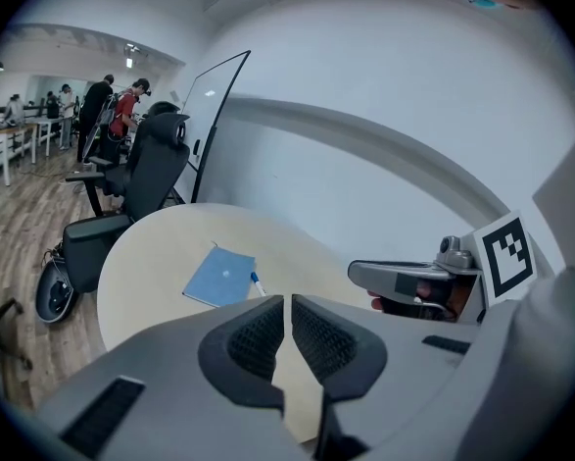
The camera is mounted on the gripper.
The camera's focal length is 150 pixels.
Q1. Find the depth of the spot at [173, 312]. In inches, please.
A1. approx. 10.5 inches

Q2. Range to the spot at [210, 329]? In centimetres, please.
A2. approx. 6.0 centimetres

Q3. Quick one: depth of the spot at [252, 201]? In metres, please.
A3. approx. 1.274 metres

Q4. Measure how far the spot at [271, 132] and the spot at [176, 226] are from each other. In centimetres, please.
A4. approx. 100.9 centimetres

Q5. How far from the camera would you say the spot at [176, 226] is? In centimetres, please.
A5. approx. 51.4 centimetres

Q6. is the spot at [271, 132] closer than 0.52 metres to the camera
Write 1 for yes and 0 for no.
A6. 0

